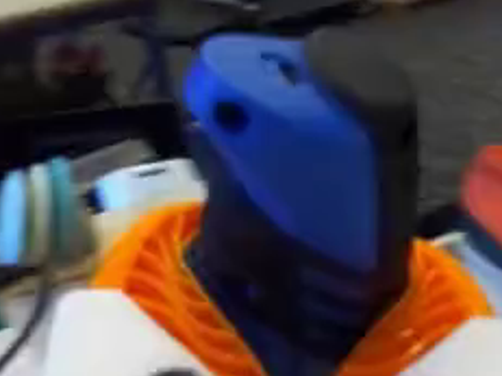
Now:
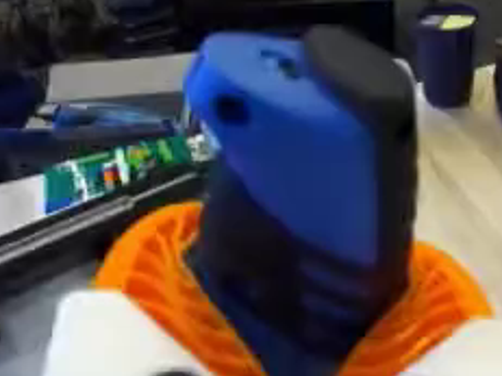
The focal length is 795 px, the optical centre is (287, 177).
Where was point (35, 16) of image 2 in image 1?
out of view
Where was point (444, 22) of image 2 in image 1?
hidden
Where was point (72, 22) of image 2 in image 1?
out of view
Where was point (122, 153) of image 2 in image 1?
out of view
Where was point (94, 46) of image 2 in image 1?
out of view
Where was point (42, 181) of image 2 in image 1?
out of view
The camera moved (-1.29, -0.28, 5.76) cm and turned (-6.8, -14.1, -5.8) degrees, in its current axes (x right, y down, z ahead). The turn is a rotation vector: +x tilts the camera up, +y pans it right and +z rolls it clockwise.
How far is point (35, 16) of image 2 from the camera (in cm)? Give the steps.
Match in image 1: out of view, so can't triangulate
Estimated depth ≈ 263.4 cm
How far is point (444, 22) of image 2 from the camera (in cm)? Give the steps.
Match in image 1: hidden, so can't triangulate
Estimated depth ≈ 86.6 cm
